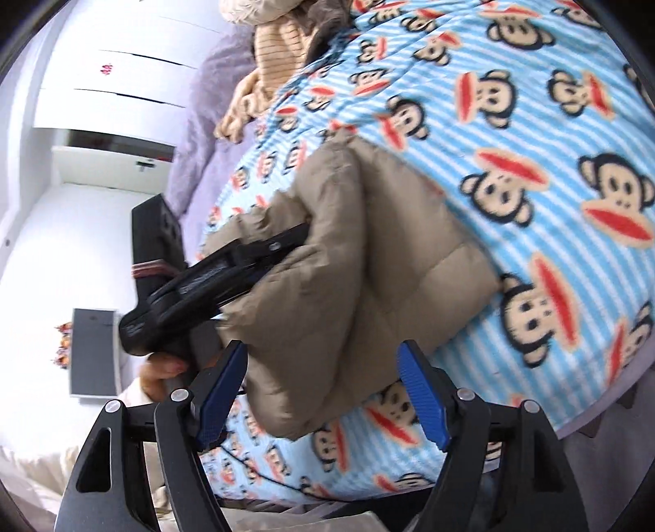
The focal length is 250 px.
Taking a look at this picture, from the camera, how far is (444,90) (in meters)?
0.191

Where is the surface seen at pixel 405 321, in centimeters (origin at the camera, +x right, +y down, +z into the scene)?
(6.6, 3.2, 18.6)

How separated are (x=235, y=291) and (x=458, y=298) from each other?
15.3 centimetres

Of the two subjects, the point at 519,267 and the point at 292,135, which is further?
the point at 292,135

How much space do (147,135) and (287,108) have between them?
2165mm

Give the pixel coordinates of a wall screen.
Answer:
(94, 351)

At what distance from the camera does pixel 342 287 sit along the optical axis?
0.543 feet

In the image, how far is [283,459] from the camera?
0.335 metres

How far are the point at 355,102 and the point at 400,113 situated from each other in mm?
85

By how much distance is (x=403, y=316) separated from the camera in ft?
0.613

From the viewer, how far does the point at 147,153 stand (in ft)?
5.837

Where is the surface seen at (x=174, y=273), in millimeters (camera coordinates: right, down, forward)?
(-107, -4, 162)

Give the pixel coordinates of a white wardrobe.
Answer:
[102,82]

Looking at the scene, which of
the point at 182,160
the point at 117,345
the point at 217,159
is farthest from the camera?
the point at 117,345

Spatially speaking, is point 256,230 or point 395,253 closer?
point 395,253

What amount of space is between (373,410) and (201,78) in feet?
3.324

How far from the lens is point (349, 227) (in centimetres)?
17.6

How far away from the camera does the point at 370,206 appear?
0.208 meters

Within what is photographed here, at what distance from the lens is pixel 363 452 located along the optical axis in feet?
0.761
